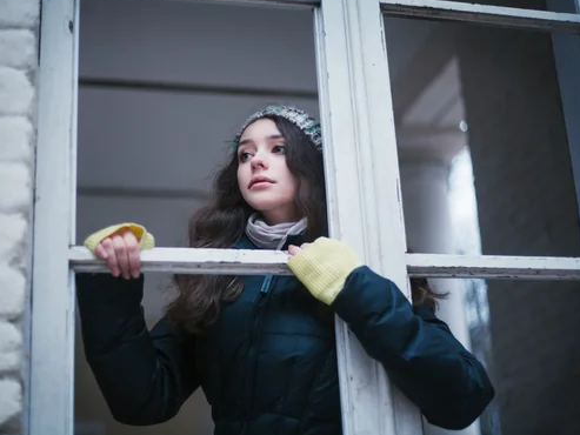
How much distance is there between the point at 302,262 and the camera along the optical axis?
1645mm

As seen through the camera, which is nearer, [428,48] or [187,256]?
[187,256]

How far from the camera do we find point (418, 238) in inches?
150

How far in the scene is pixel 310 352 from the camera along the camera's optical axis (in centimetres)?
190

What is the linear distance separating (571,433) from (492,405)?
50 cm

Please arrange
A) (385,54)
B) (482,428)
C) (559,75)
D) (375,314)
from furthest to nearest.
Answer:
(482,428), (559,75), (385,54), (375,314)

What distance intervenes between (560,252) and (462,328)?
81cm

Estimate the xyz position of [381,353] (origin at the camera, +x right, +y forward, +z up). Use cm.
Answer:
(16, 160, -24)

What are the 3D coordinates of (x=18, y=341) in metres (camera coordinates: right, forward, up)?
(-0.42, 1.42, -0.19)

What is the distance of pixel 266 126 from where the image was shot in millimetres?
2224

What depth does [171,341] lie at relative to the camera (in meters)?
2.02

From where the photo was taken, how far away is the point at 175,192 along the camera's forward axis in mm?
3916

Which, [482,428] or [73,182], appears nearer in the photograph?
[73,182]

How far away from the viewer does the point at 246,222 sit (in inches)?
89.6

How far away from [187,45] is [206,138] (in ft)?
1.32

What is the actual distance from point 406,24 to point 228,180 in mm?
1693

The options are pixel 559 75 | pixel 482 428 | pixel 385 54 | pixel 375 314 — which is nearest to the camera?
pixel 375 314

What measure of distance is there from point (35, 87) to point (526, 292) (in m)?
2.25

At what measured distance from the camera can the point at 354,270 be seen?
5.31 ft

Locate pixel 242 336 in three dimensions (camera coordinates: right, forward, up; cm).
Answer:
(-10, 195, -25)

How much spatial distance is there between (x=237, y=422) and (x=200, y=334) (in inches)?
8.8

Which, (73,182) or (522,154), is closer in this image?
(73,182)

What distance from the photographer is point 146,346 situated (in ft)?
5.98
